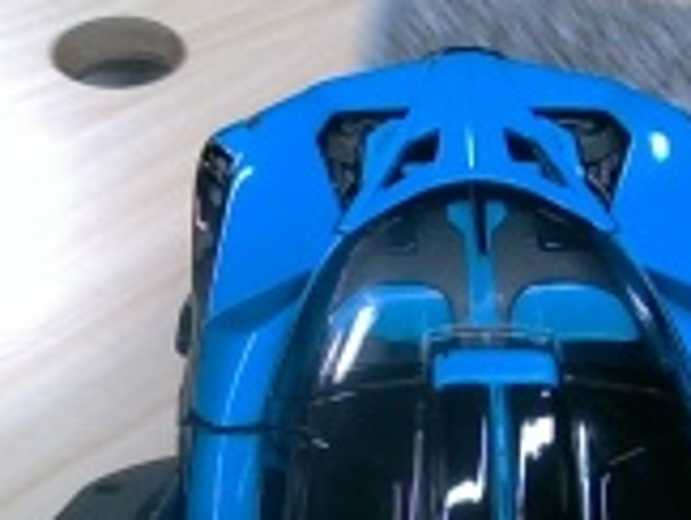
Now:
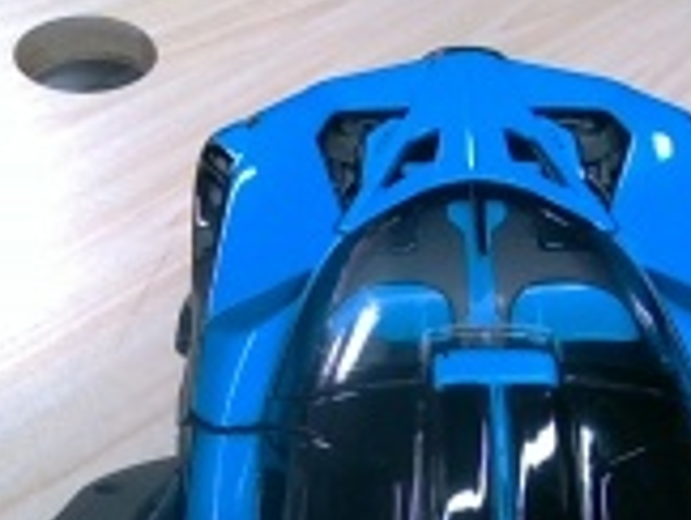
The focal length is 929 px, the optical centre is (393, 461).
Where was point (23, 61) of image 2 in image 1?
[59, 60]
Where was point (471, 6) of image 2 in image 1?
out of view
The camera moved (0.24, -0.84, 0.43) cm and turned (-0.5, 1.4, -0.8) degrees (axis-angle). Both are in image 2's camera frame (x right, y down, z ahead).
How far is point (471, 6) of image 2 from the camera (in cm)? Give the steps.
Match in image 1: out of view, so can't triangulate
Depth by eye ~ 38.0 cm
